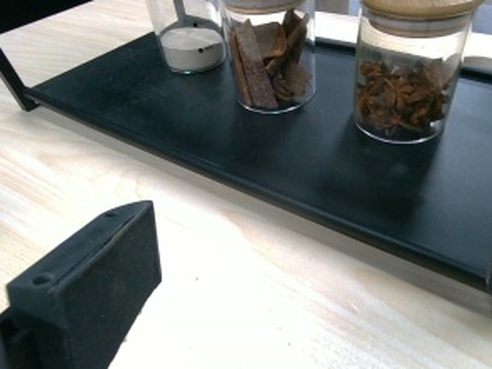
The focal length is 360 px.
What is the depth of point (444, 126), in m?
0.242
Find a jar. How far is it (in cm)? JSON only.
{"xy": [417, 20], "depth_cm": 18.3}
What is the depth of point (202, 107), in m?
0.285
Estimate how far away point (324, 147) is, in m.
0.240
